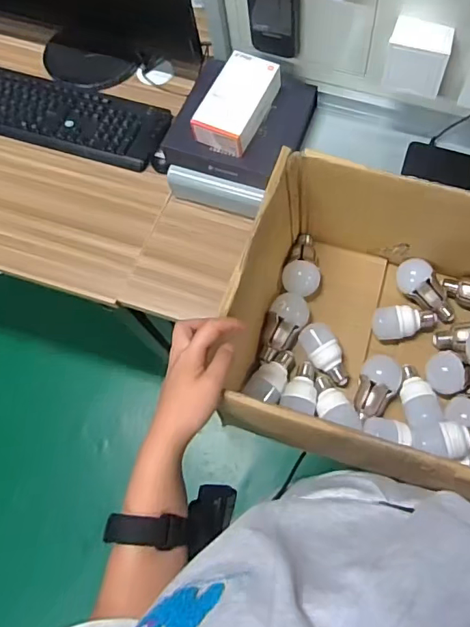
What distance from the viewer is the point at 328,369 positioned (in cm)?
68.6

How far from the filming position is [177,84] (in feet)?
3.13

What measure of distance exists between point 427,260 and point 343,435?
1.188ft

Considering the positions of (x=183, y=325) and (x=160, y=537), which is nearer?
(x=160, y=537)

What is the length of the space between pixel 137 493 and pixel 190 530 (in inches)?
2.33

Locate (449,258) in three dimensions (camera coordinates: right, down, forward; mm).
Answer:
(333, -86, 693)

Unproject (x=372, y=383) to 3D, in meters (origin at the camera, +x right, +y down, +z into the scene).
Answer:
(0.193, 0.094, 0.658)

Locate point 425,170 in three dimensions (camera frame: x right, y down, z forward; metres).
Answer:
(0.320, -0.240, 0.739)

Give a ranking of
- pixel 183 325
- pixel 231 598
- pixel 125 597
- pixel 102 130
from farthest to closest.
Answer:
1. pixel 102 130
2. pixel 183 325
3. pixel 125 597
4. pixel 231 598

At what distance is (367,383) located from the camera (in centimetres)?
66.4

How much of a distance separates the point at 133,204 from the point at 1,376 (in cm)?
156.9

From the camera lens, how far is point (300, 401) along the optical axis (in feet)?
2.20

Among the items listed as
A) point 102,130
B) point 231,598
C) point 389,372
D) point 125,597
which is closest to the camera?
point 231,598

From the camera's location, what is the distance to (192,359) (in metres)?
0.49

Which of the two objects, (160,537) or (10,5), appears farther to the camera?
(10,5)

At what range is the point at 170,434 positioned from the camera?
467 millimetres

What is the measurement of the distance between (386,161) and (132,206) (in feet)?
1.66

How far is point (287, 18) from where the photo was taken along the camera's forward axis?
67.5 cm

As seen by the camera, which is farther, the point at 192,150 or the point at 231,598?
the point at 192,150

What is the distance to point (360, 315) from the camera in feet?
2.45

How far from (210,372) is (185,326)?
0.07 meters

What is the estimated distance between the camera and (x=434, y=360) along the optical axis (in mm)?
661

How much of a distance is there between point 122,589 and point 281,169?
0.45m
